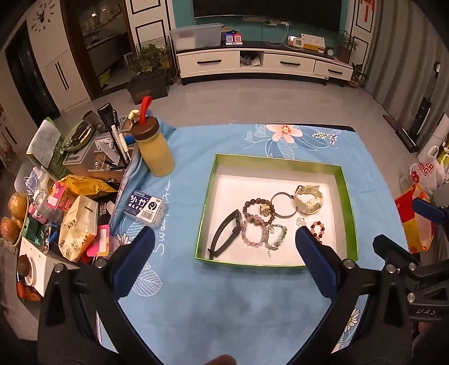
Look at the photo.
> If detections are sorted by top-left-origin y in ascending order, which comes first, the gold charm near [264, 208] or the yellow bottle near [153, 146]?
The yellow bottle.
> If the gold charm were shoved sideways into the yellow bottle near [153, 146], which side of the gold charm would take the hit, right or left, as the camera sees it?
Left.
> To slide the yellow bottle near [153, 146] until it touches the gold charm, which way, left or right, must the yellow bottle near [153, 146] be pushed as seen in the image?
Right.
